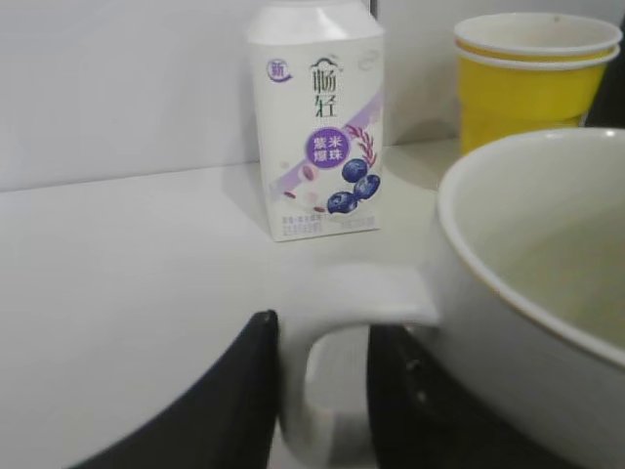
Question: How far left/right must the TCP travel to sit in line with the cup near (509, 97)? Tell me briefly.
Answer: Looks like 0.083 m right.

Question: How much higher or lower than the tool line is the cup near (509, 97), as seen by the wrist camera? Tell me briefly.
Answer: Approximately 0.046 m up.

Question: how far till the fingertips are even with the cup near (509, 97)
Tell me briefly.
Answer: About 0.116 m along the axis.

